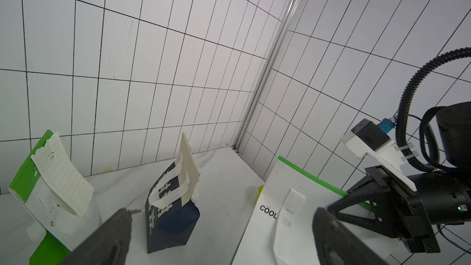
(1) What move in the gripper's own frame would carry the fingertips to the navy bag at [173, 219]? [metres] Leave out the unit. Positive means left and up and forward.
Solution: [0.098, -0.301, 0.204]
